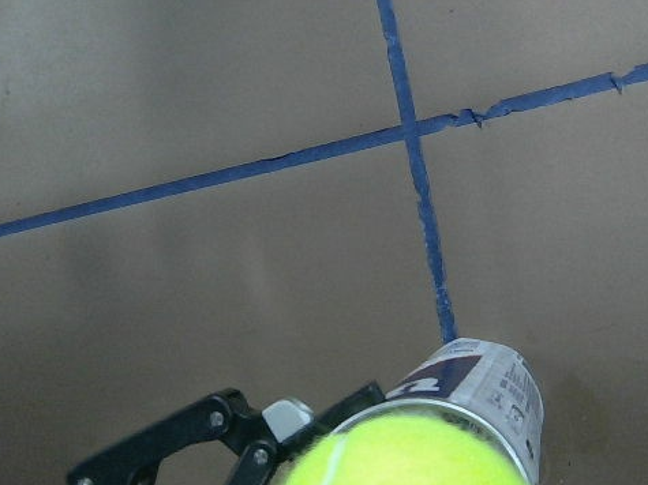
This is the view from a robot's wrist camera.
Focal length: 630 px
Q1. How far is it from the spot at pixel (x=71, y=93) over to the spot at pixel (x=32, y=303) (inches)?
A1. 6.8 in

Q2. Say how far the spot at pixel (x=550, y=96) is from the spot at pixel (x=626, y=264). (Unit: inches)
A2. 4.4 in

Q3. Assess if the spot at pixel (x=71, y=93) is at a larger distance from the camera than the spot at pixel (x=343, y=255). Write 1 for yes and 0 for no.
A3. 1

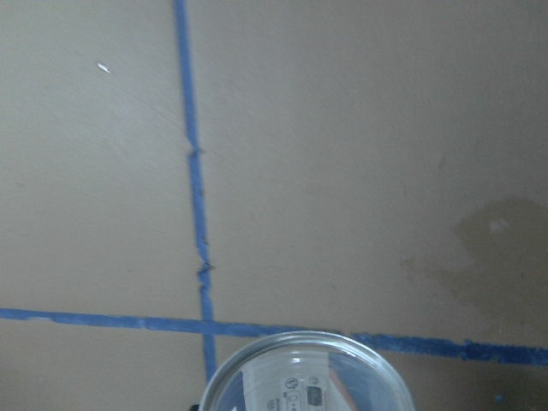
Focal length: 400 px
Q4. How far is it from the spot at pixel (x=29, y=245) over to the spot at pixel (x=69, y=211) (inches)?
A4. 2.4 in

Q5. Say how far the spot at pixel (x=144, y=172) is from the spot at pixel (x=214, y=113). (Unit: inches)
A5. 2.9 in

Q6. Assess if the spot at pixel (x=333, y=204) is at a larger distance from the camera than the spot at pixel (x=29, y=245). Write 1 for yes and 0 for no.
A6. 0

